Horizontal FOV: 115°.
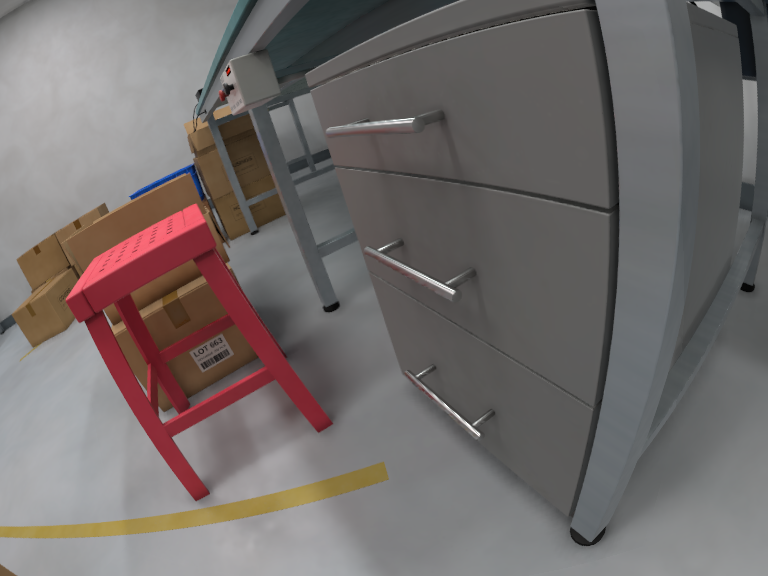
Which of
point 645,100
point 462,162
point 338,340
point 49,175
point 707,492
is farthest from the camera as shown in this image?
point 49,175

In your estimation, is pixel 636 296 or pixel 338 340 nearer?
pixel 636 296

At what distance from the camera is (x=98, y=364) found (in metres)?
1.22

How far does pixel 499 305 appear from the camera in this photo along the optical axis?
0.34 m

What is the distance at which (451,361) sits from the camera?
19.72 inches

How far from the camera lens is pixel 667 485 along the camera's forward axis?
40.4 centimetres

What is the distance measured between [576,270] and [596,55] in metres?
0.14

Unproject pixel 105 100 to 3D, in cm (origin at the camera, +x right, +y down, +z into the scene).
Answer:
(-239.2, -161.1, 239.4)

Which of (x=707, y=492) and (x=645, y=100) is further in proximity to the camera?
(x=707, y=492)

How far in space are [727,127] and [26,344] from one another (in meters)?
3.29

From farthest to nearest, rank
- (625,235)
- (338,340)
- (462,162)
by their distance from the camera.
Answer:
(338,340)
(462,162)
(625,235)

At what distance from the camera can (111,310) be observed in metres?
0.79

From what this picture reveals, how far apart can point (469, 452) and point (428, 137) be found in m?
0.50

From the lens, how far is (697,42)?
0.22m

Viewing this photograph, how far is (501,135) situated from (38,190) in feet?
12.47

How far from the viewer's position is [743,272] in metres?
0.45

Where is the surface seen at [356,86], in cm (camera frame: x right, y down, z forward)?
(-3.0, -21.6, 37.1)

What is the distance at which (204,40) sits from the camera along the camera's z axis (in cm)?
264.7

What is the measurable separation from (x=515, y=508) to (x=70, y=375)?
66.60 inches

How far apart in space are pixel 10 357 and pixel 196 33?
9.875 ft

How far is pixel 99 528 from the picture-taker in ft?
1.83

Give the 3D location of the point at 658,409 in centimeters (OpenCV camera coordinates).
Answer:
(31.0, 13.7, 33.9)

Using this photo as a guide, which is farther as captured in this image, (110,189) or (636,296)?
(110,189)
